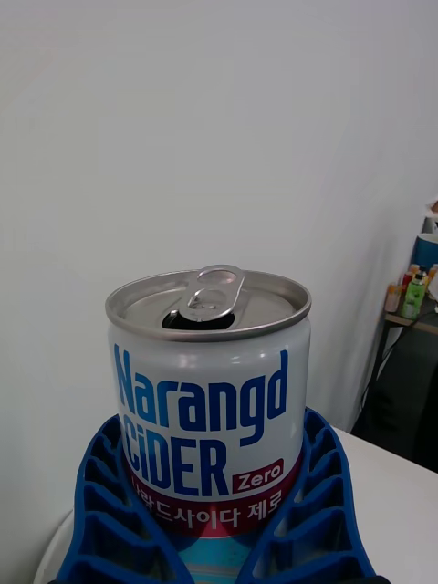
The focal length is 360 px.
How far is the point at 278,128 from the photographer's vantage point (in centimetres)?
40.0

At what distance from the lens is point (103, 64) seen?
0.228m

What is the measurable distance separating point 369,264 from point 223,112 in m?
0.678

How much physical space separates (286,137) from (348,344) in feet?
2.276

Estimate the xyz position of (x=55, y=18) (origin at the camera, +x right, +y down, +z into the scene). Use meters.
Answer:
(-0.091, -0.154, 0.200)

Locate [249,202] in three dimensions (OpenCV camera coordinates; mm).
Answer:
(35, -102, 398)

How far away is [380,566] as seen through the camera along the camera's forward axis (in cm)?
49.7

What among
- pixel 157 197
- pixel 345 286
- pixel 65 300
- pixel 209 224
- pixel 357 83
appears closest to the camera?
pixel 65 300

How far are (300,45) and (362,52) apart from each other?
20.1cm

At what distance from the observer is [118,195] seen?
26.4 cm

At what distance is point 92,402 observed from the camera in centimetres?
30.1

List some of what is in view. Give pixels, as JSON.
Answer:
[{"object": "can", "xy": [208, 401]}]

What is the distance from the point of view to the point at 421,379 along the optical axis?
2.173m

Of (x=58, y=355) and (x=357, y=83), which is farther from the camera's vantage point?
(x=357, y=83)

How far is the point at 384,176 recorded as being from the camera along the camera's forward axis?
793mm

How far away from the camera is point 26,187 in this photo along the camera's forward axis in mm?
214

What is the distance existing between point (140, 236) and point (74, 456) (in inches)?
7.60

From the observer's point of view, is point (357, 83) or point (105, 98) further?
point (357, 83)
